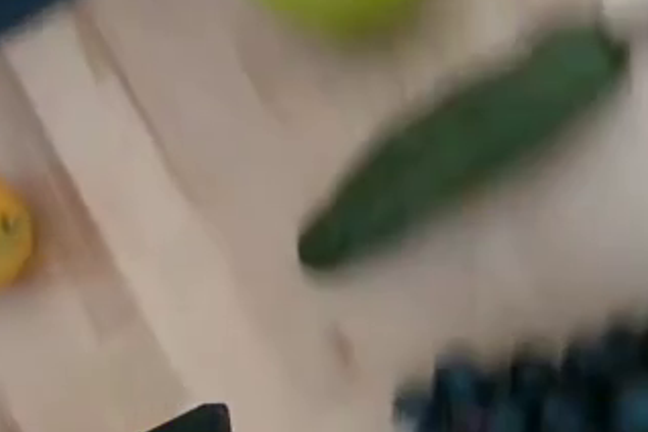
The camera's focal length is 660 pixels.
Tip to tip, the dark cucumber measures about 126 mm.
Width-wise, the dark cucumber comes in at 30 mm.
Along the camera's viewing axis, the dark cucumber is 209 mm out.
